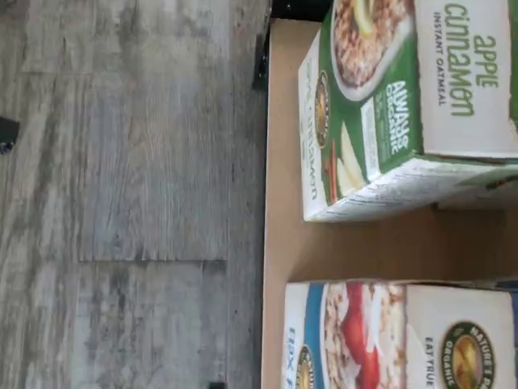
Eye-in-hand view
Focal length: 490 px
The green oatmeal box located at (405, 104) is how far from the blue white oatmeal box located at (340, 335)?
About 11cm.
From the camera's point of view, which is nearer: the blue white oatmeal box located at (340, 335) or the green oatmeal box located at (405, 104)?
The green oatmeal box.
